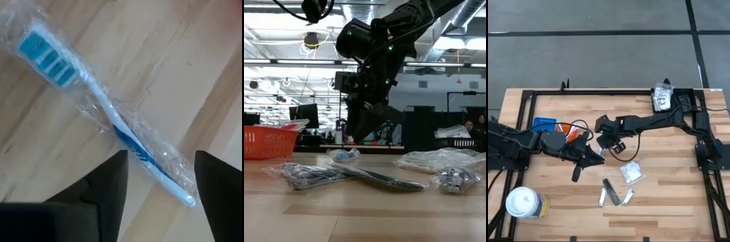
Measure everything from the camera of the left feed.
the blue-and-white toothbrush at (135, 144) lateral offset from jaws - Left by 1.5 cm.
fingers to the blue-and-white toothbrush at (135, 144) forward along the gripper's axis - 3.5 cm.
